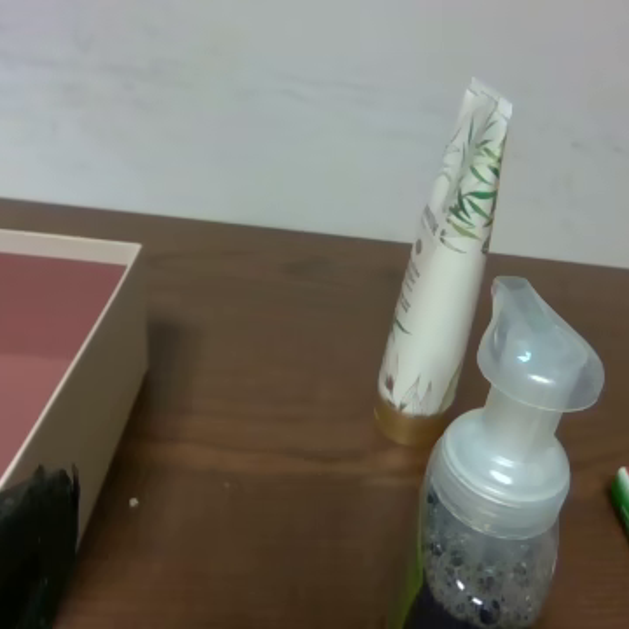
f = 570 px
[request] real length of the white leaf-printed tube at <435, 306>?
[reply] It measures roughly 20.7 centimetres.
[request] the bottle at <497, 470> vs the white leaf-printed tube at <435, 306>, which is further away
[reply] The white leaf-printed tube is the more distant one.
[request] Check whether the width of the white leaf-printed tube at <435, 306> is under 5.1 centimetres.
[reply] yes
